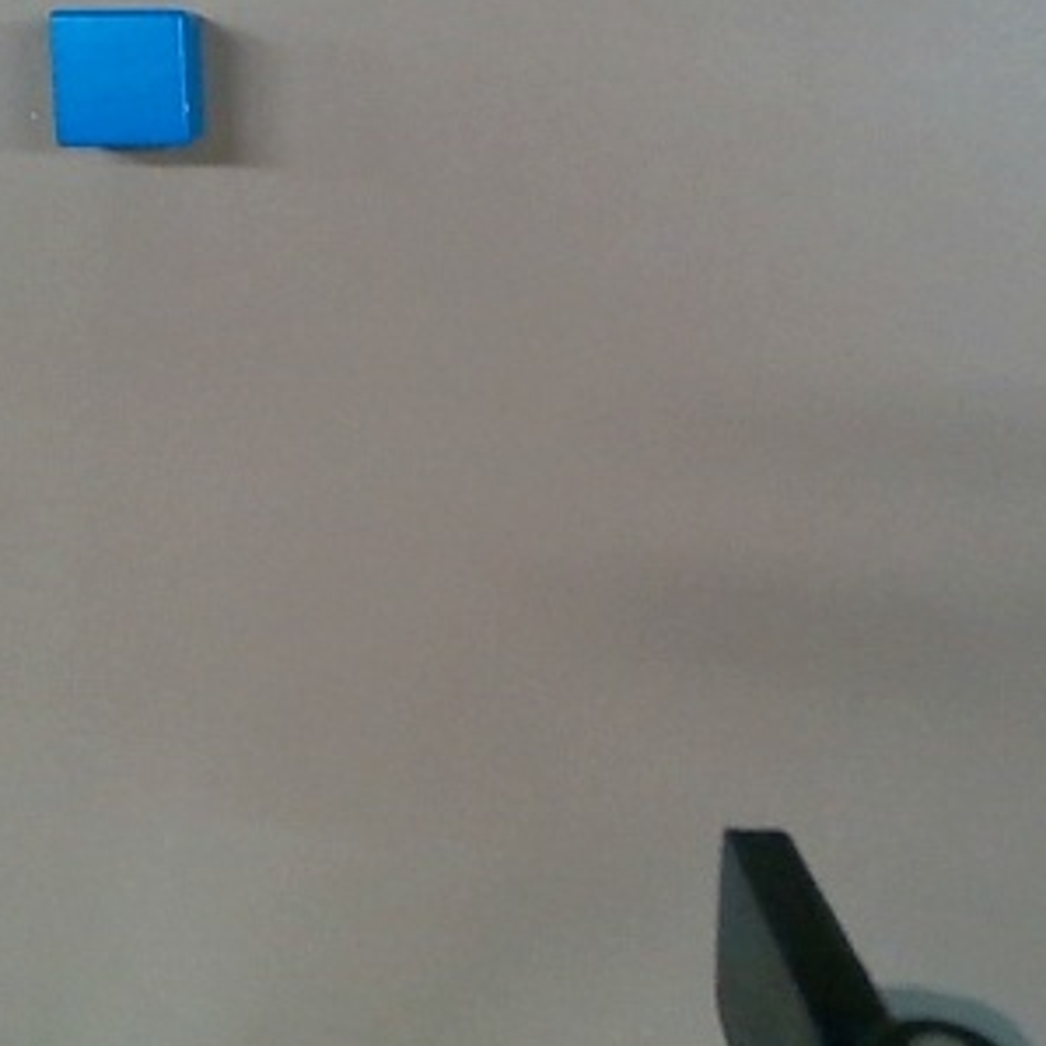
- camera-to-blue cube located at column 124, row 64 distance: 500 mm.
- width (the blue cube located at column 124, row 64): 54 mm.
